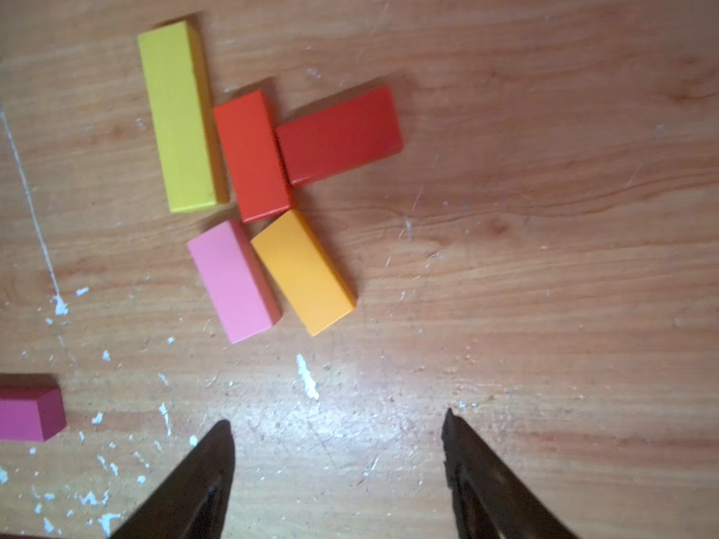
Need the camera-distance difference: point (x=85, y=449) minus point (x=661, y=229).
Point (x=85, y=449) sits 48 mm further back.
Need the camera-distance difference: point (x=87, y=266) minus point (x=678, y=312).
Point (x=87, y=266) sits 27 mm further back.
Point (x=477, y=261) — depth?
About 172 mm from the camera.
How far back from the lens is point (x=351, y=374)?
Maybe 187 mm.
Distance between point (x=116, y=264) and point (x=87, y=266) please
About 23 mm, straight-line.
